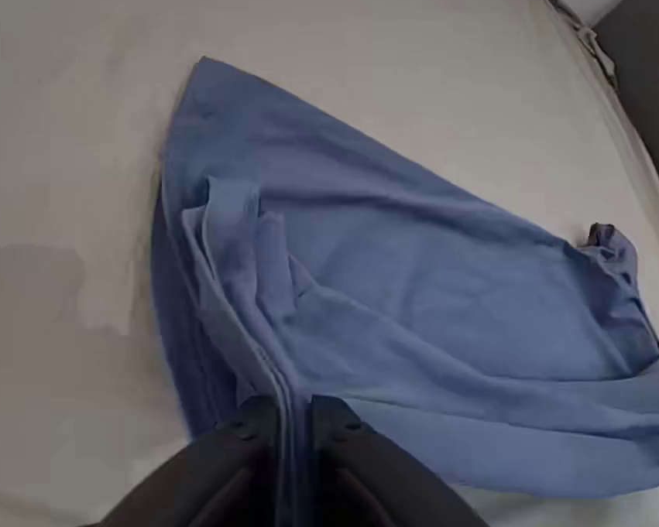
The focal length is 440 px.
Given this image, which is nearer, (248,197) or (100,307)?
(100,307)

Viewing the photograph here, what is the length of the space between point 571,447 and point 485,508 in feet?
0.350

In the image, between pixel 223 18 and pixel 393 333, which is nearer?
pixel 393 333

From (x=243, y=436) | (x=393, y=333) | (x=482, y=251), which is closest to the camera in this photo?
(x=243, y=436)

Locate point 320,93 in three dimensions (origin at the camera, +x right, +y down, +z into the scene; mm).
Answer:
(-6, -144, 353)

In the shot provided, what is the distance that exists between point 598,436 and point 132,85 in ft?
1.564

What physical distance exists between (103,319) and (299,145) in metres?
0.176

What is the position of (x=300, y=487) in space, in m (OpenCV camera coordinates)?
(-0.006, 0.054, 0.097)

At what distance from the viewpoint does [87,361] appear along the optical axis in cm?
19.3

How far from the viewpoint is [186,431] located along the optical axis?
20.9 centimetres

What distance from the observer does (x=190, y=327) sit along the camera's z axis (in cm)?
22.1

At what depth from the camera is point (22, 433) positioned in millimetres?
164

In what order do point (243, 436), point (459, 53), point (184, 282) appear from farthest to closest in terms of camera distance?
point (459, 53) > point (184, 282) > point (243, 436)

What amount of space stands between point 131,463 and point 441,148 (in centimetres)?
37.5

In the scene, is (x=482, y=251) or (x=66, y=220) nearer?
(x=66, y=220)

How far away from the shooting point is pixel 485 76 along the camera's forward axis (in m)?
0.552

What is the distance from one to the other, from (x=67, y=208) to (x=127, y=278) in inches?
2.05

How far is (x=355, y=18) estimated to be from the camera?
0.431 m

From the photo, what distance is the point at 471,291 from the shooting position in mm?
349

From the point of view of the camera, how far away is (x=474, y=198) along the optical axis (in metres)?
0.390

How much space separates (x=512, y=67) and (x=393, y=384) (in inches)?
23.29

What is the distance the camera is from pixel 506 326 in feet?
1.171

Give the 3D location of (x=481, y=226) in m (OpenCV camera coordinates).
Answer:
(0.135, -0.031, 0.377)
